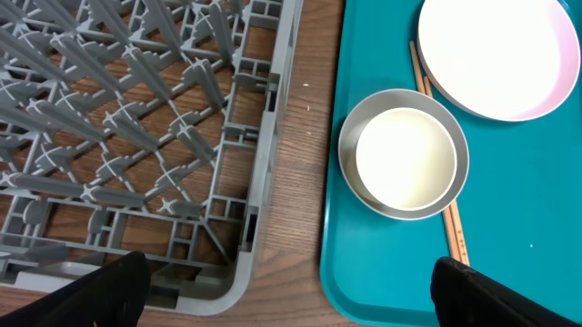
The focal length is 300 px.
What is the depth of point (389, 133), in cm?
22.1
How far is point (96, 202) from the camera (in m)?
0.266
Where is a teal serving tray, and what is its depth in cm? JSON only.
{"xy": [520, 198], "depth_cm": 31.4}
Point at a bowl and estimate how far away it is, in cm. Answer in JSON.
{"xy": [398, 122], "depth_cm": 22.2}
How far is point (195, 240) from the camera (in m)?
0.265
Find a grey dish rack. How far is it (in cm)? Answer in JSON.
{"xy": [79, 30], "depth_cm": 28.9}
